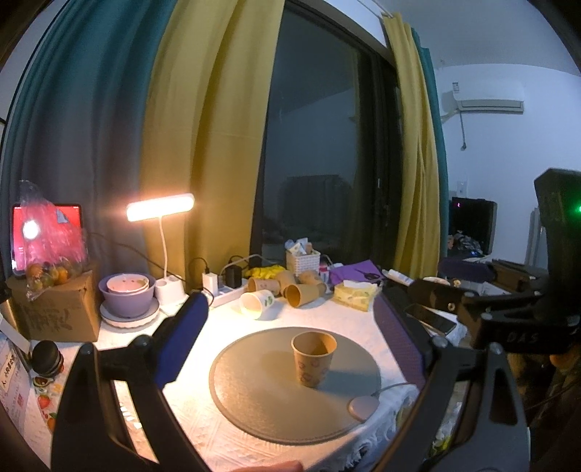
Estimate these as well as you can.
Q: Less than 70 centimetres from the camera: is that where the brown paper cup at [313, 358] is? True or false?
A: true
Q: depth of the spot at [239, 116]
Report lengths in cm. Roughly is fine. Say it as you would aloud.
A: sixty-four centimetres
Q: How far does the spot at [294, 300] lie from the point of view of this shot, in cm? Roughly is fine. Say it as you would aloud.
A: sixty-five centimetres
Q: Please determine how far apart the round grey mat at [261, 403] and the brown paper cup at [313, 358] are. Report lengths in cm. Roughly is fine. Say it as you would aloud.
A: twelve centimetres
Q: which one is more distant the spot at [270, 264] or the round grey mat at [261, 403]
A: the spot at [270, 264]
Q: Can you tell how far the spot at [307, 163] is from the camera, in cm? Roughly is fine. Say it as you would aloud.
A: one hundred six centimetres
